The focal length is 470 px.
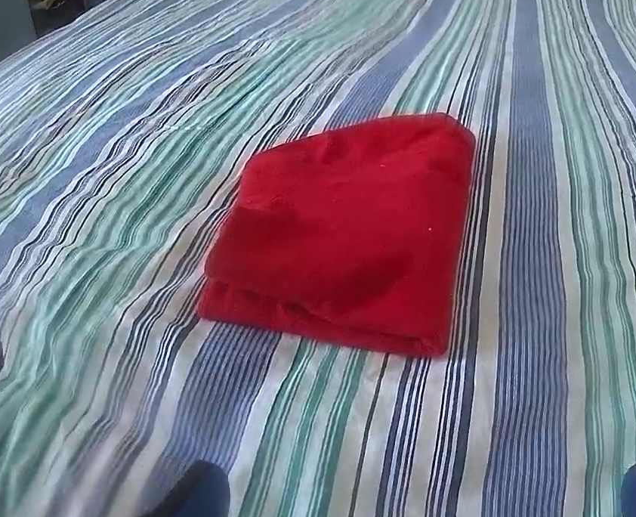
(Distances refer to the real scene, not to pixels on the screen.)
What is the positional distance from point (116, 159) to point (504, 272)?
444 millimetres

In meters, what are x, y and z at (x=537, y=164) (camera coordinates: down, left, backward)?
(-0.106, -0.225, -0.445)

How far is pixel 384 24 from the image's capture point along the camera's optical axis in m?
0.866

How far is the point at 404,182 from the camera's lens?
0.371 meters

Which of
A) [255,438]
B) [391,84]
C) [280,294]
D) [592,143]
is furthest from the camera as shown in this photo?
[391,84]

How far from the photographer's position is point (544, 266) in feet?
1.134

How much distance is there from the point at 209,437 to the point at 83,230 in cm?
27.0

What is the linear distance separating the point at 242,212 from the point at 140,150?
255 mm

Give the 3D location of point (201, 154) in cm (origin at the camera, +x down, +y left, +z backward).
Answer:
(-11.6, 13.1, -49.6)

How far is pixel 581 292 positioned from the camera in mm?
324

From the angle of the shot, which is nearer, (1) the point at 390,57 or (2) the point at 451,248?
(2) the point at 451,248

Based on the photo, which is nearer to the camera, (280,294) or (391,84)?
(280,294)

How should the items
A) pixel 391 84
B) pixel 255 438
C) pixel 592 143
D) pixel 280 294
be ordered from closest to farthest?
pixel 255 438 < pixel 280 294 < pixel 592 143 < pixel 391 84

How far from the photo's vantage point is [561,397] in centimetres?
26.3

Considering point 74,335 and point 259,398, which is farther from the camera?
point 74,335

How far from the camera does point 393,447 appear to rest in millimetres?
251

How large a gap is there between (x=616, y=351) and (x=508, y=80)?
1.520 ft

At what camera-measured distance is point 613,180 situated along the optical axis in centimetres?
42.6

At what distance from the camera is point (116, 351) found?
321mm

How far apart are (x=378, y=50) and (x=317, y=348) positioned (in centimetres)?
58.5

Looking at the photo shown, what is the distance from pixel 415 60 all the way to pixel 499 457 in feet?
2.011

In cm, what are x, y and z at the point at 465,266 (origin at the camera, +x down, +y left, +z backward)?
(0.5, -11.5, -35.0)

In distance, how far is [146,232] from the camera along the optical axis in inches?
16.17
